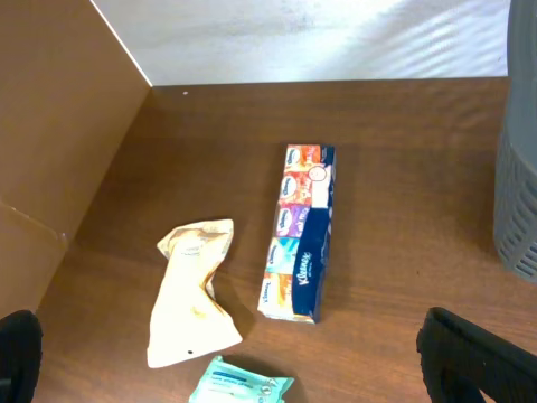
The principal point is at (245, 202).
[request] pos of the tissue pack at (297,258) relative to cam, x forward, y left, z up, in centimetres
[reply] (49.2, -7.0, -7.5)
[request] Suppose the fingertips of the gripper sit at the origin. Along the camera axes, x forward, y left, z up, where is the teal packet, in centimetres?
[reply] (36.3, 1.8, -19.8)
